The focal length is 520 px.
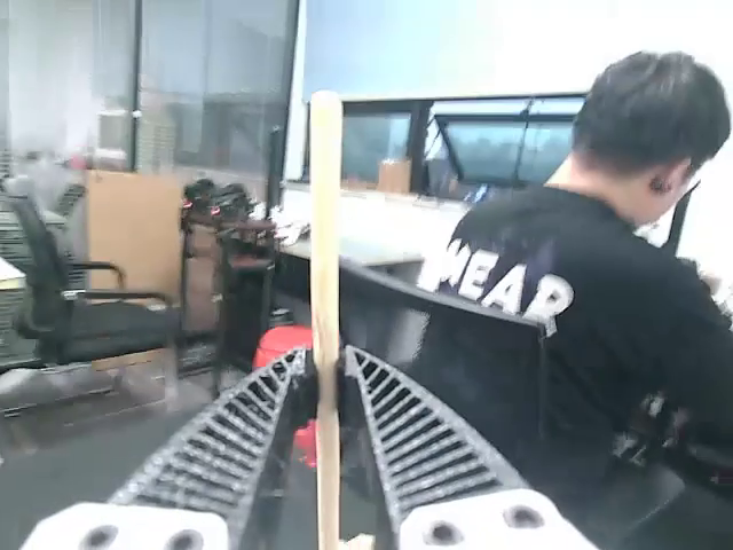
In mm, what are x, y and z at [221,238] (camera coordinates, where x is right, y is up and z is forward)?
(-612, 128, 2306)

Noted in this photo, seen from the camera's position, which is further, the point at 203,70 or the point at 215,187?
the point at 203,70

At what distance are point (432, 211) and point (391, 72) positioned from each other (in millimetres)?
829

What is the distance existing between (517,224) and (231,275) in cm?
178.0

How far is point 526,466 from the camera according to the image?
715mm

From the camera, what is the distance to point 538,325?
648 millimetres

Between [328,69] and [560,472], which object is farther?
[328,69]

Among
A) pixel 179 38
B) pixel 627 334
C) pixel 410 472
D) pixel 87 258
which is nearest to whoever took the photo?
pixel 410 472

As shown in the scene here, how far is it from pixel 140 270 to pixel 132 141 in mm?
894

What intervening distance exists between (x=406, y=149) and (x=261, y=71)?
1.084 meters

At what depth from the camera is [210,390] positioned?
2.211m

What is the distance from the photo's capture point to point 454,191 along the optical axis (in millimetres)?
2811

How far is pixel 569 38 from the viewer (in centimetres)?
224.4

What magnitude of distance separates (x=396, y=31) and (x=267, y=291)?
5.219 feet

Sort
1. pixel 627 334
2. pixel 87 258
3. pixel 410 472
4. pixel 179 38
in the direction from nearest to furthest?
pixel 410 472 < pixel 627 334 < pixel 87 258 < pixel 179 38

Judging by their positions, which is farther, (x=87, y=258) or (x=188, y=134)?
(x=188, y=134)

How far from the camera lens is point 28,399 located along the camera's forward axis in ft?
6.329

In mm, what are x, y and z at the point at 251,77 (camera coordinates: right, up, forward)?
(-669, 1178, 3227)

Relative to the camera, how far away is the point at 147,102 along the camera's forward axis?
2919 mm

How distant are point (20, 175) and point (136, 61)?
33.75 inches

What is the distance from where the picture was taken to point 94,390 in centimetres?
205.9

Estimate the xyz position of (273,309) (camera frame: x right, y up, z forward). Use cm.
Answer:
(-41.4, -20.2, 248.9)

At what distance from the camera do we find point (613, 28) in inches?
83.38
